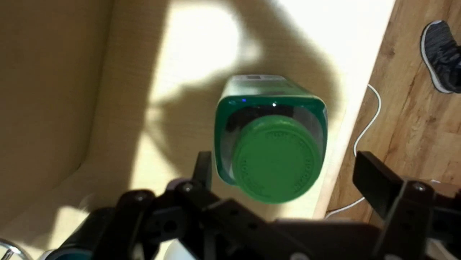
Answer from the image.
**Before I pick it up, is the green cap at x=277, y=162 wider than 100 millimetres? True or false?**
false

**Give me the range from the camera to the green cap at x=277, y=162. In millimetres, please. Number only.**
165

